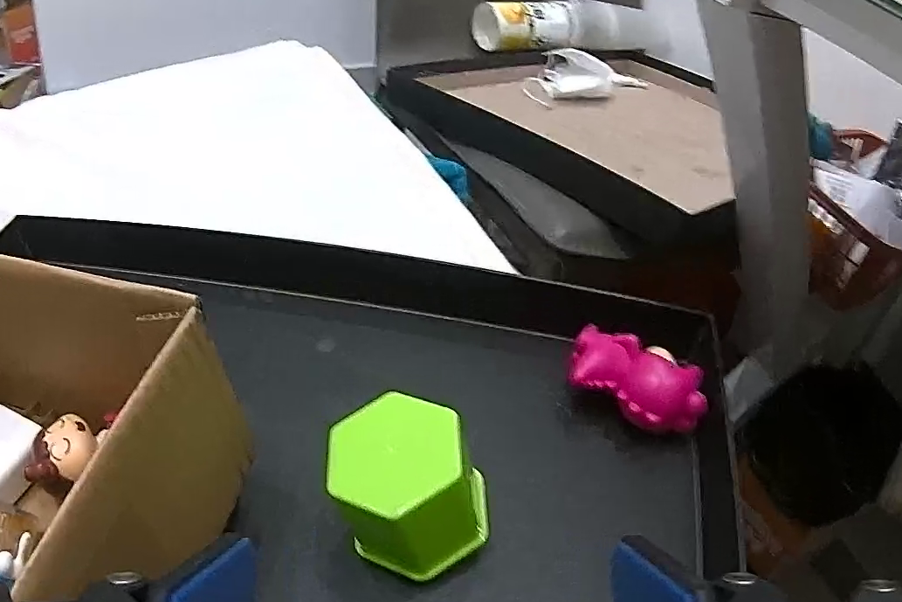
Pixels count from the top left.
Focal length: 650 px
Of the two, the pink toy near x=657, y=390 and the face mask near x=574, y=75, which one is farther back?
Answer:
the face mask
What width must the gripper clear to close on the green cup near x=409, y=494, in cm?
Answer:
about 4.6 cm
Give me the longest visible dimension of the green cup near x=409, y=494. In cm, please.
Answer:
about 6.8 cm
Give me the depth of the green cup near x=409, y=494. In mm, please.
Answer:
about 209 mm
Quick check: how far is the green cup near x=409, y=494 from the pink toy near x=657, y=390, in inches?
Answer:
about 5.1 in
